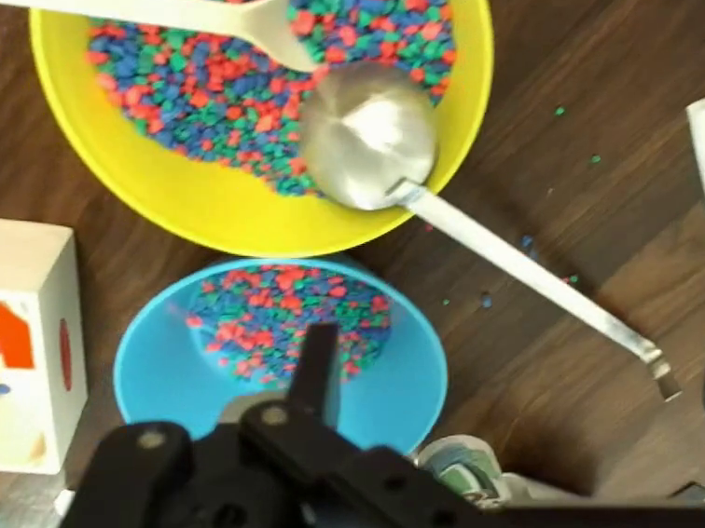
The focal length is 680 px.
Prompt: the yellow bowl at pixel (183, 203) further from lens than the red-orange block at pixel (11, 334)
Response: no

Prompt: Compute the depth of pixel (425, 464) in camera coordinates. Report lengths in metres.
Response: 0.480 metres

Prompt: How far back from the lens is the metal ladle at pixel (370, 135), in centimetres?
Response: 28.9 centimetres

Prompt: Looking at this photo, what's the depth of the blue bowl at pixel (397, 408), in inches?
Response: 16.1 inches

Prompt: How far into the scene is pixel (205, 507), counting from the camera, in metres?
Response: 0.112 metres

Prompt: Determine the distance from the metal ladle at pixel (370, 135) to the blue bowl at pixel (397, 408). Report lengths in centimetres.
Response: 18.7 centimetres

